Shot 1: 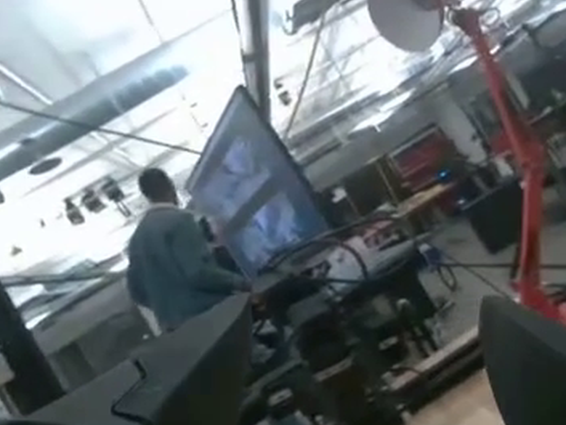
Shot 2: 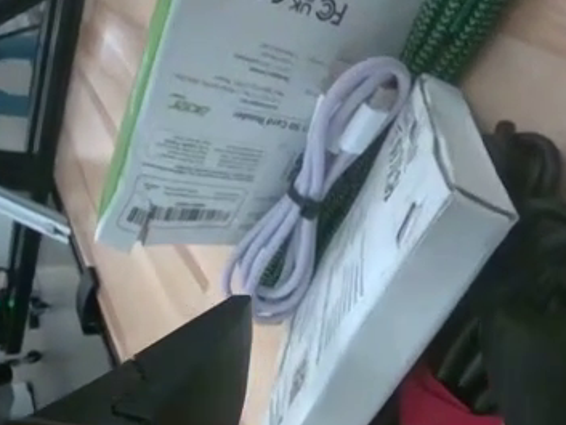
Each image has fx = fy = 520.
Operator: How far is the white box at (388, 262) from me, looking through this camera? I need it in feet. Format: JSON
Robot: {"answer_ft": 0.4}
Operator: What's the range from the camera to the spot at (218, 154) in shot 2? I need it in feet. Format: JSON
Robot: {"answer_ft": 0.6}
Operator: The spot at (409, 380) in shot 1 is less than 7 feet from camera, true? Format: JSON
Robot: {"answer": true}
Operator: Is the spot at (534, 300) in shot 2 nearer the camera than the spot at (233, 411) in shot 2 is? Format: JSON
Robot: {"answer": false}
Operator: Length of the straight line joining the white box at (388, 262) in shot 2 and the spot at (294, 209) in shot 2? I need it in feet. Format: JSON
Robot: {"answer_ft": 0.3}
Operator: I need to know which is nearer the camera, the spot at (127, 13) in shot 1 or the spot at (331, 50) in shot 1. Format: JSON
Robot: {"answer": "spot at (127, 13) in shot 1"}
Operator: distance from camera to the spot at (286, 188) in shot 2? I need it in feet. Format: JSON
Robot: {"answer_ft": 0.6}
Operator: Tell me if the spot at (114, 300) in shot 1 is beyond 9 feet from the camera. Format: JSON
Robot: {"answer": true}
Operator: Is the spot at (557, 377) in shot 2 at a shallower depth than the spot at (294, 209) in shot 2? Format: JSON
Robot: {"answer": true}
